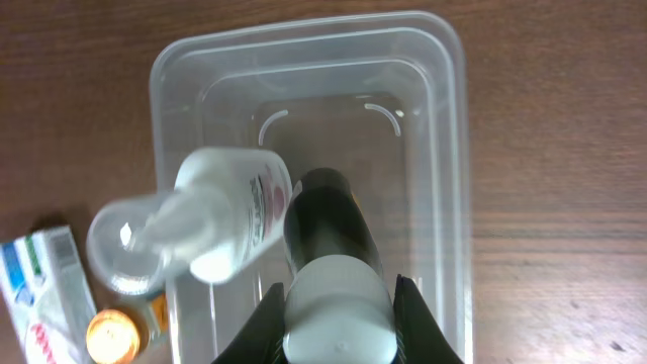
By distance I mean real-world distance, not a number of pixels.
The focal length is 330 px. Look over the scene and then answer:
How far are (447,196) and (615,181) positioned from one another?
0.10 meters

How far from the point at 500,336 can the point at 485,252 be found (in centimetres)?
6.0

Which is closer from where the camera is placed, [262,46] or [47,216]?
[262,46]

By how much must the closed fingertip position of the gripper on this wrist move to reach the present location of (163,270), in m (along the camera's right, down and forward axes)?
(-0.051, -0.006, 0.012)

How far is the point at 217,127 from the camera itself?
196mm

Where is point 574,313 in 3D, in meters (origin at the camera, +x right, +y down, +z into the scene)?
(0.171, 0.090, 0.218)

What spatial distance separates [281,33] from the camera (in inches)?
5.33

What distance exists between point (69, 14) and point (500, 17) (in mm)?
322

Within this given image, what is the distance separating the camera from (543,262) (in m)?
0.22

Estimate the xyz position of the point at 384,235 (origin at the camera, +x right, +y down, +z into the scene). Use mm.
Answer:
(45, 39, 233)

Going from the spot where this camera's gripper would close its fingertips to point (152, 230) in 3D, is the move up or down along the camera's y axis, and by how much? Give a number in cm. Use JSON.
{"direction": "up", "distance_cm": 1.9}

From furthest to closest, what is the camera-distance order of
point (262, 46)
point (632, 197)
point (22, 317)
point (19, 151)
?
point (19, 151) → point (22, 317) → point (632, 197) → point (262, 46)

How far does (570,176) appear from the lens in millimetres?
213

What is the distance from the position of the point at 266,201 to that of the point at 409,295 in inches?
4.15

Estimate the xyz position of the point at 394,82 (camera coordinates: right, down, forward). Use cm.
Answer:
(5.1, -6.7, 22.4)

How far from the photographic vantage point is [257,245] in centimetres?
15.8

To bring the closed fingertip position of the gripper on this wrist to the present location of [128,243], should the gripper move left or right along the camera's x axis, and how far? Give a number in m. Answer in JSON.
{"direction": "left", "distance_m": 0.060}

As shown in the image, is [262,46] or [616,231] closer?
[262,46]

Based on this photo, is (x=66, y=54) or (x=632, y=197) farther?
(x=66, y=54)

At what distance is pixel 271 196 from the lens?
6.88 inches

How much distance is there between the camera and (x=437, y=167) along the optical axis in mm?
225

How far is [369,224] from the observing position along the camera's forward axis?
0.768ft

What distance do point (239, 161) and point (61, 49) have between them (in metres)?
0.22

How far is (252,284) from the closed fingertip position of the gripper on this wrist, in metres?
0.17

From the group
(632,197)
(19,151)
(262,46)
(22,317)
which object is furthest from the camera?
(19,151)

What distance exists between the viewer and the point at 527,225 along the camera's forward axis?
0.22 metres
